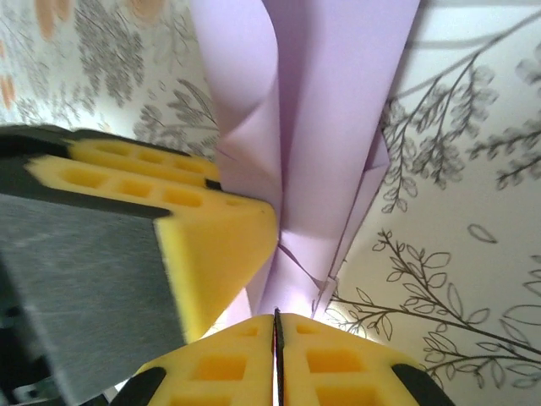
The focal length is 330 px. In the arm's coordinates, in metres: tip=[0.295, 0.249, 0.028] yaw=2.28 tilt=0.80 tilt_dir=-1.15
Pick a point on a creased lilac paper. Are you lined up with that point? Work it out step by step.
Creased lilac paper: at (299, 69)
Going straight down, the gripper lands at: (315, 304)
Error right in the image ≈ -0.002 m
Error up in the image ≈ 0.070 m
Image right, in the arm's axes = (cos(yaw), sin(yaw)) = (cos(2.28), sin(2.28)) = (-0.651, 0.759)
Image up, in the arm's axes = (-sin(yaw), cos(yaw)) = (-0.759, -0.651)
Move = error right × image right + error up × image up = -0.002 × (-0.651, 0.759) + 0.070 × (-0.759, -0.651) = (-0.052, -0.047) m
Target = tip + move = (0.295, 0.249) + (-0.052, -0.047) = (0.243, 0.202) m
Distance to move = √((-0.052)² + (-0.047)²) = 0.070 m
Lined up (within 0.02 m)? 0.070 ≥ 0.02, so no
